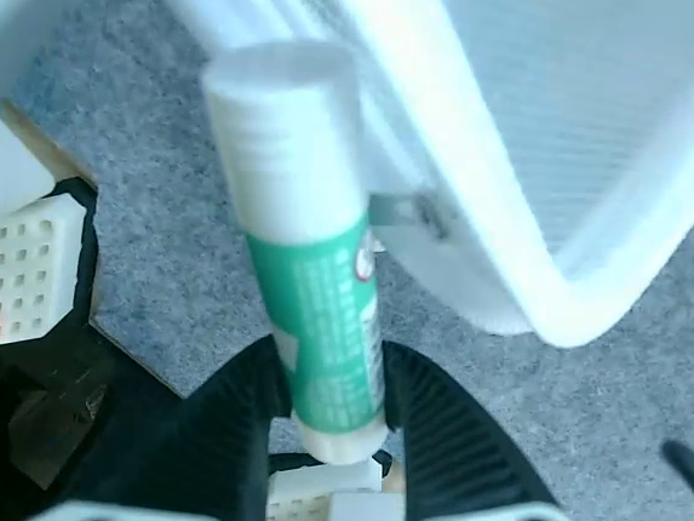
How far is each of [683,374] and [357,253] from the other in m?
0.205

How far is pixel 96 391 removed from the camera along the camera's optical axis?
251mm

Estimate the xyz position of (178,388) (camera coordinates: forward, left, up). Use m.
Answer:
(0.252, 0.076, -0.058)

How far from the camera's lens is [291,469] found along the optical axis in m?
0.258

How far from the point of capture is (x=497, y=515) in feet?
0.259

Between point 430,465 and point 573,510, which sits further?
point 573,510

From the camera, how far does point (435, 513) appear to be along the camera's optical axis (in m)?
0.081

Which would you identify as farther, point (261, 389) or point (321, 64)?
point (261, 389)

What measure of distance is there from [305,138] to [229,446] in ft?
0.172

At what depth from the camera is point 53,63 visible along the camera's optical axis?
19.6 centimetres

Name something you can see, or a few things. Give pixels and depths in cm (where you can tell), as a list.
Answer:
- green glue stick (317, 322): 9.9 cm
- pouch (546, 139)

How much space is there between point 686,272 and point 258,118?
0.658 feet

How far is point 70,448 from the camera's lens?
0.262m

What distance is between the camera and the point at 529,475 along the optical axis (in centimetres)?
8.6

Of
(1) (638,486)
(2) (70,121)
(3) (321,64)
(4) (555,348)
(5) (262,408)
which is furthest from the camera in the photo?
(1) (638,486)

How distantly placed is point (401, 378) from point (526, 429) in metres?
0.162

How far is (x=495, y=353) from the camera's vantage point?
0.764 feet

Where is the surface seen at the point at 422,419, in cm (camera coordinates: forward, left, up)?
(10.1, -1.4, -2.9)
